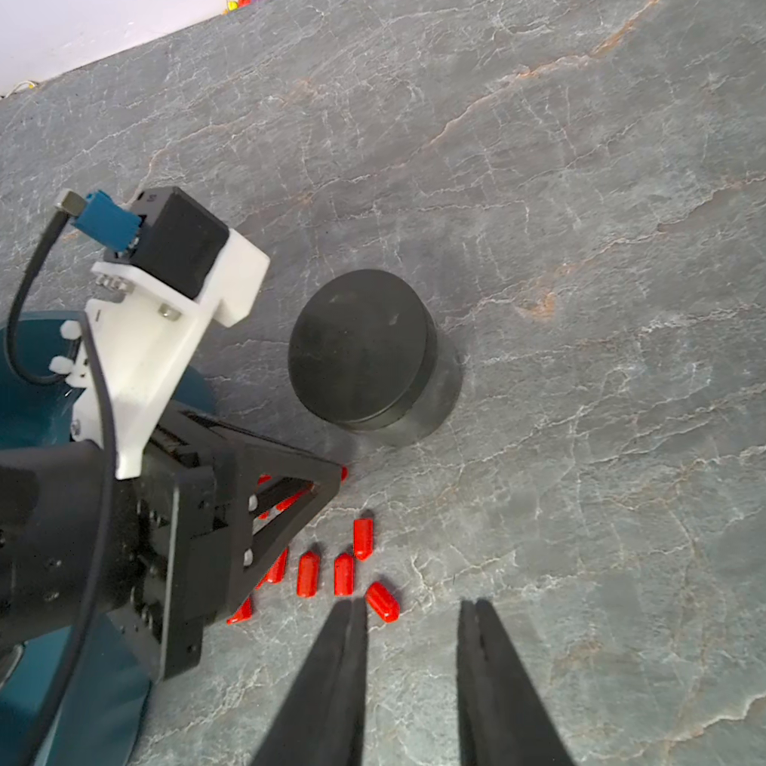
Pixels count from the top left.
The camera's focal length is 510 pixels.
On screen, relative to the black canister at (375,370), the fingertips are lower.
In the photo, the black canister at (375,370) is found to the left of the gripper.
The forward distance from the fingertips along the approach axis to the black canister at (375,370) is 0.13 meters.
